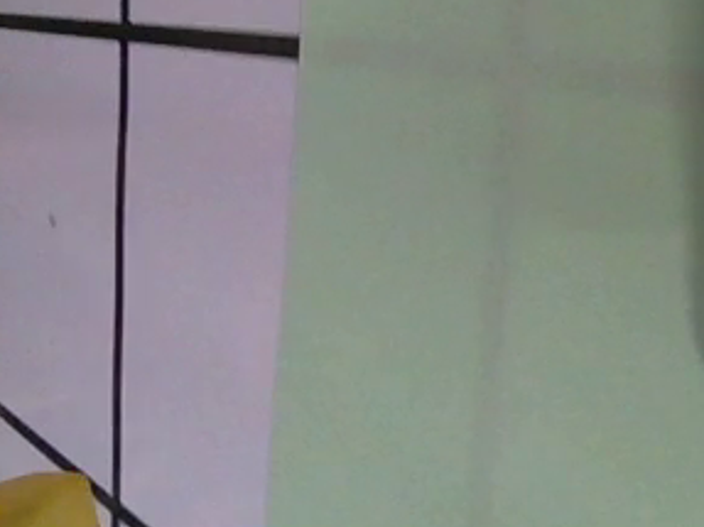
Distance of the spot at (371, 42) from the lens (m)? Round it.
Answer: 0.14 m.
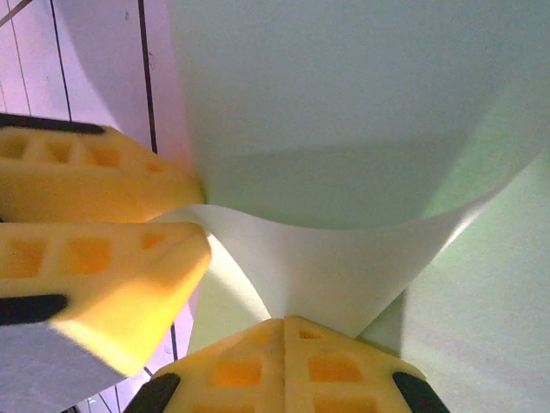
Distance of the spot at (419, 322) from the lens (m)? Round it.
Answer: 0.07 m.
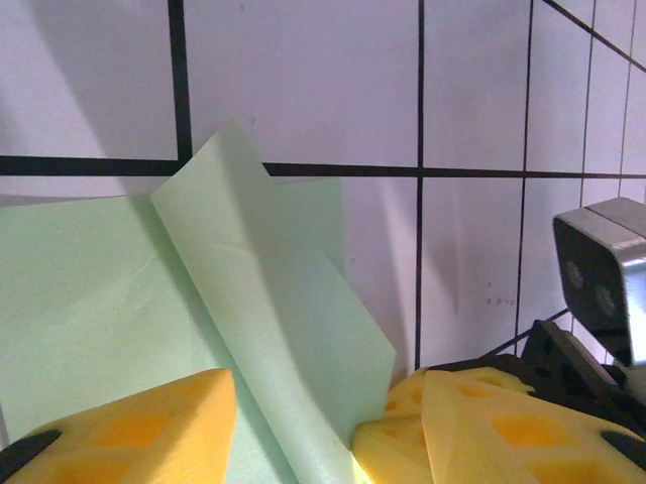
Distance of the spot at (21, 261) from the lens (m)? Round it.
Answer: 0.08 m.
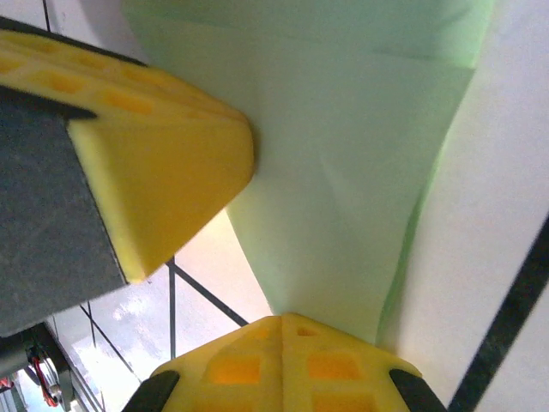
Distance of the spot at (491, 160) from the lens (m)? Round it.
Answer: 0.05 m.
